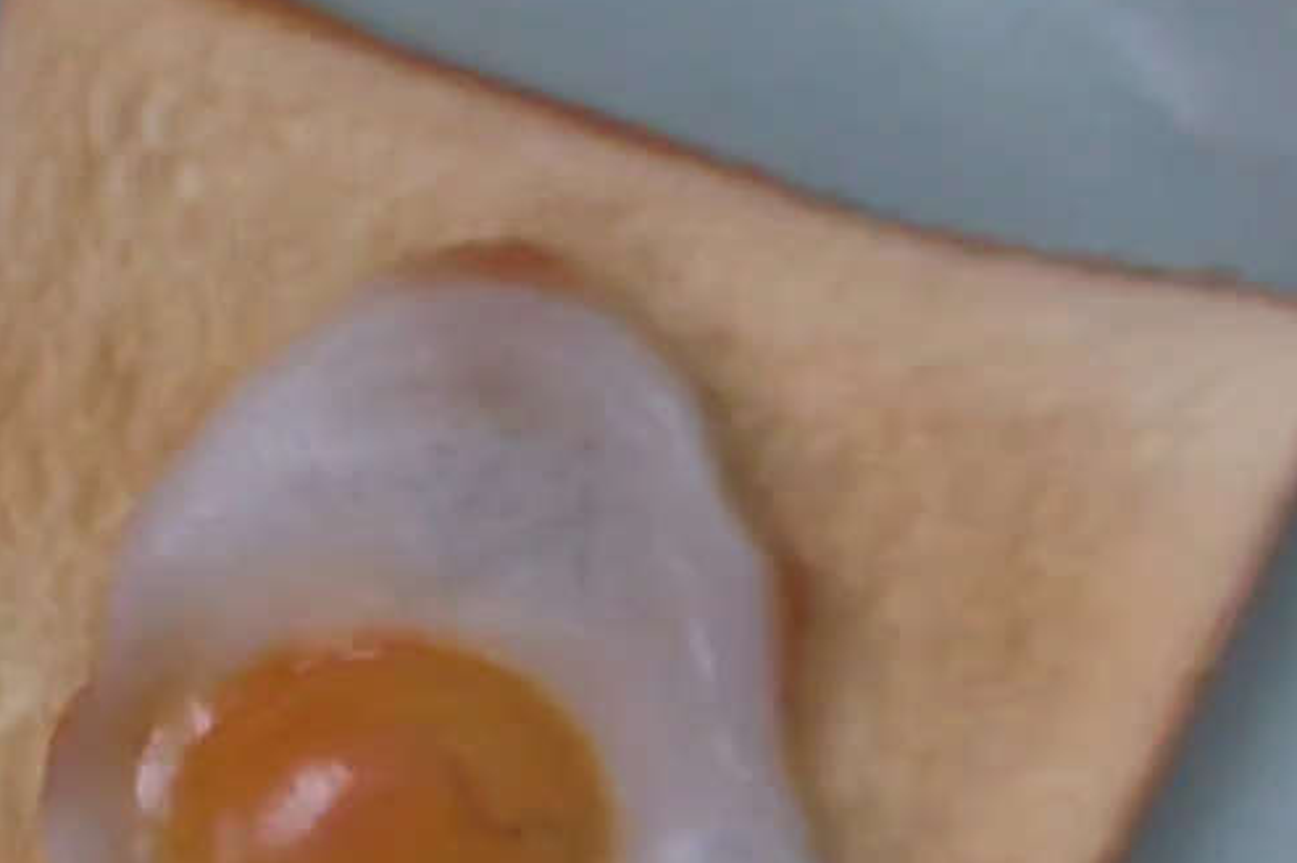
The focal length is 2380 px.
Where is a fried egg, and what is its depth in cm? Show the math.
Pixel: (424, 819)
Endpoints: (41, 823), (778, 720)
Size in the image = sqrt((778 - 41)^2 + (823 - 720)^2) = 744 px
Real size ≈ 6.1 cm
Distance from the camera = focal length * real size / size in the image = 2380 * 6.1 / 744 = 19.5 cm
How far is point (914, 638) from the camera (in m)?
0.192
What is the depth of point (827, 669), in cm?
19.3
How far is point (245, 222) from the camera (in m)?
0.192
